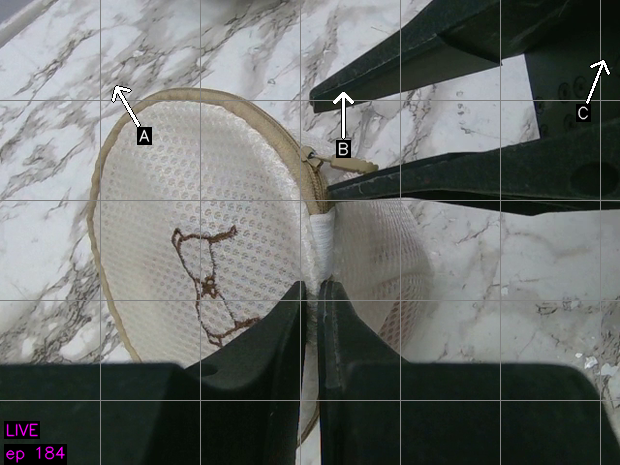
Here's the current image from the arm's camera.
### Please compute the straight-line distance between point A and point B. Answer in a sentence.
The estimated distance from point B to point A is 14.2 inches.

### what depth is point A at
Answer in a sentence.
Point A has a depth from the camera of 16.5 inches.

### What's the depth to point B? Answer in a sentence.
The camera depth at point B is 5.3 inches.

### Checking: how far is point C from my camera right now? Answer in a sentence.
The estimated depth of point C from the camera is 4.3 inches.

